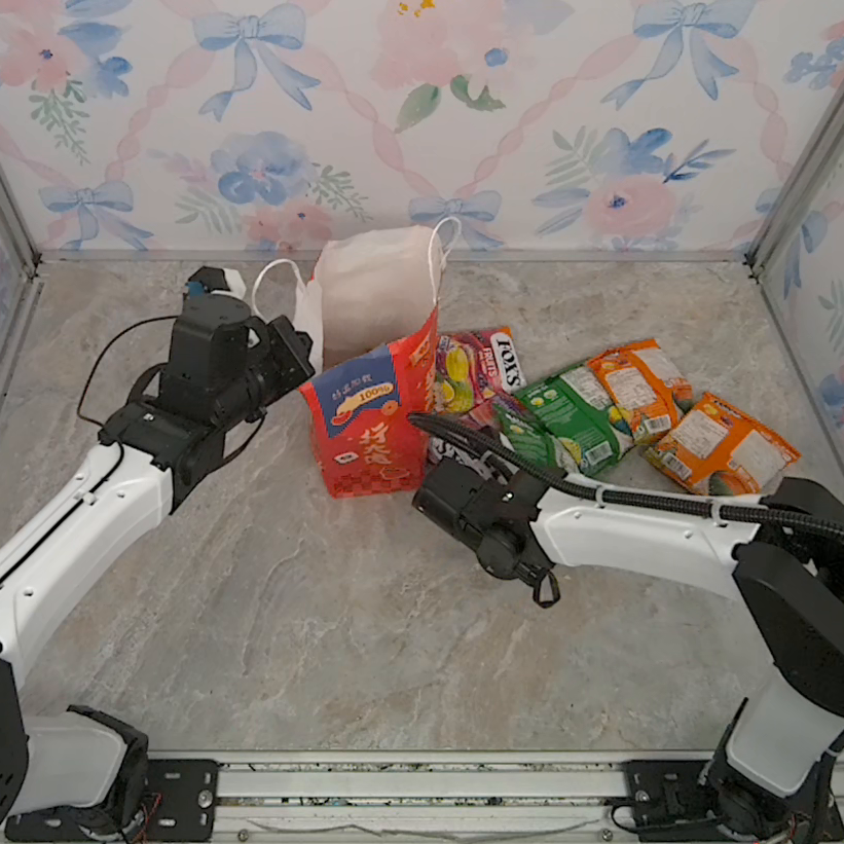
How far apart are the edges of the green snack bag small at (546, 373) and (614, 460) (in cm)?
14.2
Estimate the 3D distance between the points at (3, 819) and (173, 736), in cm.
36.6
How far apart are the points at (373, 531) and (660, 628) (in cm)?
34.2
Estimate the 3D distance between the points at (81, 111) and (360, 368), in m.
0.587
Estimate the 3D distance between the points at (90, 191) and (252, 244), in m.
0.260
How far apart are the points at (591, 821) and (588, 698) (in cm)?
11.4
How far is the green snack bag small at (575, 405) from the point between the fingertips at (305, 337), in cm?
40.7
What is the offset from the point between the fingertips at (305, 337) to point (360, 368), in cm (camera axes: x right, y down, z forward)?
5.8, 3.1, -4.4
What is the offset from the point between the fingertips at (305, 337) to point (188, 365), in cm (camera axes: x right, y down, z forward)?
-8.2, 2.2, -21.3
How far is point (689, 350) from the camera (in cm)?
111.8
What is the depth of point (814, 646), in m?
0.465
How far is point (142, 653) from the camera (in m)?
0.846
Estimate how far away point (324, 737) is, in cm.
79.6
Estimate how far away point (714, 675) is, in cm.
83.5
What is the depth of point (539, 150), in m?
1.122
